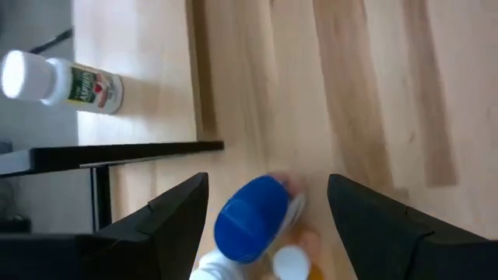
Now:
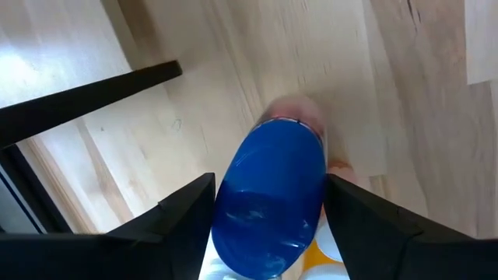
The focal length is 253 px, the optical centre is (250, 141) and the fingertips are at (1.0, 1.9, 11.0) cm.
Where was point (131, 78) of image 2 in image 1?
[193, 144]
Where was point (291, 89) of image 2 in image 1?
[286, 166]
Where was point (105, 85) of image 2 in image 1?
[176, 144]
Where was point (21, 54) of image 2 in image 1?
[145, 121]
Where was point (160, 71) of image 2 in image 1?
[211, 145]
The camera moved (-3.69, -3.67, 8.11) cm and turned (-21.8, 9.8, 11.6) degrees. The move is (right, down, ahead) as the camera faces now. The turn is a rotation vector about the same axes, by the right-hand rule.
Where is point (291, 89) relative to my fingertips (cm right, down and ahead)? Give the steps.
Same point in image 1: (286, 166)
Lens distortion: small
With the camera's turn undone = (286, 166) rotated by (21.8, -9.8, -11.6) degrees = (237, 65)
Parallax in x = 237 - 291 = -54 px
Pixels from centre = 237 - 250 = -13 px
Depth = (focal length * move right - pixels from centre * move ahead) / parallax = (253 * (-3.69) - (-13) * 8.11) / (-54) = (-933.57 - (-105.43)) / (-54) = -828.14 / (-54) = 15.3 cm
Right of the camera = (x - centre x) * depth / focal length = (291 - 250) * 15.3 / 253 = 2.5 cm
Down from the camera = (y - centre y) * depth / focal length = (89 - 141) * 15.3 / 253 = -3.1 cm
Offset = (right, down, depth) - fingertips = (2.5, -3.1, 15.3) - (1.0, 1.9, 11.0) = (1.5, -5.0, 4.3) cm
Between the fingers? no
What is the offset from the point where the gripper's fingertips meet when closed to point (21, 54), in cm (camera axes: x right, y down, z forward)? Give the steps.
Same point in image 1: (145, 121)
Lens distortion: small
With the camera's turn undone = (145, 121) rotated by (21.8, -9.8, -11.6) degrees = (62, 41)
Parallax in x = 62 - 21 = 41 px
Pixels from centre = 62 - 250 = -188 px
Depth = (focal length * move right - pixels from centre * move ahead) / parallax = (253 * (-3.69) - (-188) * 8.11) / 41 = (-933.57 - (-1524.68)) / 41 = 591.11 / 41 = 14.4 cm
Right of the camera ~ -13.3 cm
Down from the camera ~ -5.0 cm
Offset = (right, down, depth) - fingertips = (-13.3, -5.0, 14.4) - (1.0, 1.9, 11.0) = (-14.3, -6.9, 3.4) cm
Between the fingers? no
